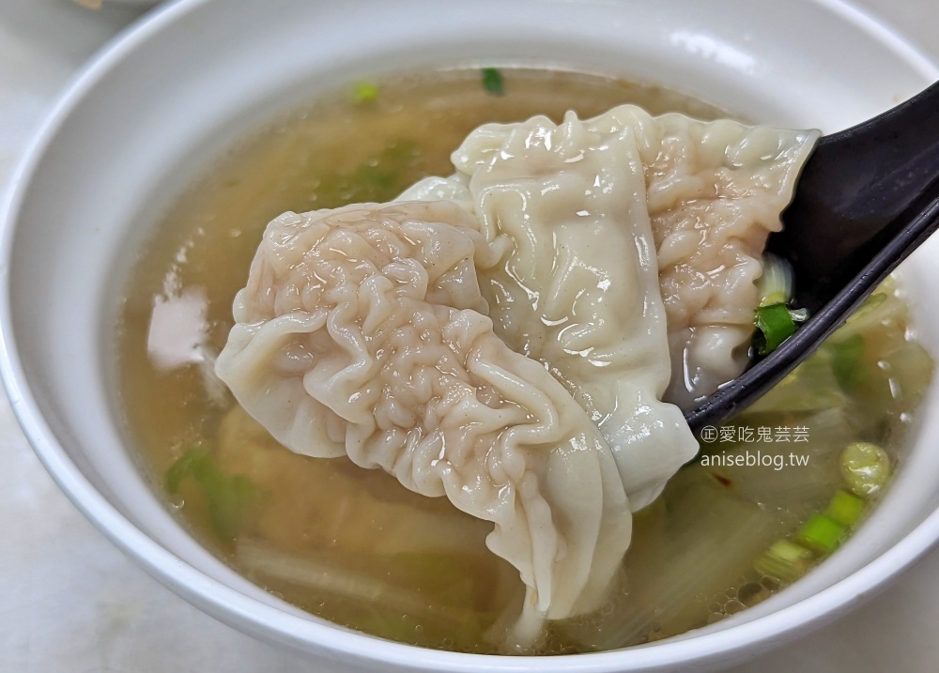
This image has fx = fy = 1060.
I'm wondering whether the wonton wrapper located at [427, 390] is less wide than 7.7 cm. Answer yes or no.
yes

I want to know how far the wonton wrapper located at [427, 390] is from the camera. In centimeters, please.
13.6 cm

